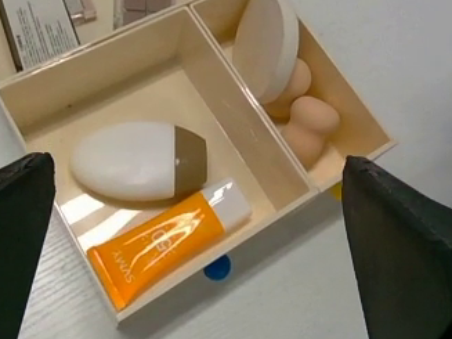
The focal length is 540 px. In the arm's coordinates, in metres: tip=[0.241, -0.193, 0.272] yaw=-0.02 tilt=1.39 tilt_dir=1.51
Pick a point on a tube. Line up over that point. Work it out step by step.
Tube: pixel (137, 258)
Where the gripper would land: (135, 302)
Error right in the picture ≈ -0.002 m
Error up in the picture ≈ 0.029 m
Picture right, in the arm's axes = (cos(yaw), sin(yaw)) = (cos(-0.02), sin(-0.02)) = (1.000, -0.020)
Picture up, in the arm's axes = (-sin(yaw), cos(yaw)) = (0.020, 1.000)
Move = error right × picture right + error up × picture up = -0.002 × (1.000, -0.020) + 0.029 × (0.020, 1.000) = (-0.001, 0.029) m
New position = tip + move = (0.241, -0.193) + (-0.001, 0.029) = (0.240, -0.164) m
Length of the move = √((-0.001)² + 0.029²) = 0.029 m
Lined up before the move (within 0.02 m)? 0.029 ≥ 0.02, so no
